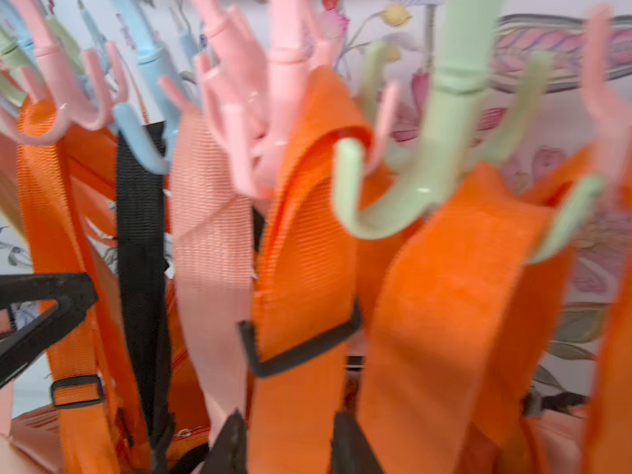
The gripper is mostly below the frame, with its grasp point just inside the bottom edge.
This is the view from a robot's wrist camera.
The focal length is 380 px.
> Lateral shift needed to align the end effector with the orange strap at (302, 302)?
Right by 0.4 centimetres
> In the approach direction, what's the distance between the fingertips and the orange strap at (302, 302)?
3.8 centimetres
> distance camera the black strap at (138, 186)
19.8 centimetres
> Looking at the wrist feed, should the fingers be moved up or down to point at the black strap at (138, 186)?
Up
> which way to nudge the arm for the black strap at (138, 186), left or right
Left
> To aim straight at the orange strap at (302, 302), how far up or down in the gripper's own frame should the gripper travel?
Up by 0.9 centimetres
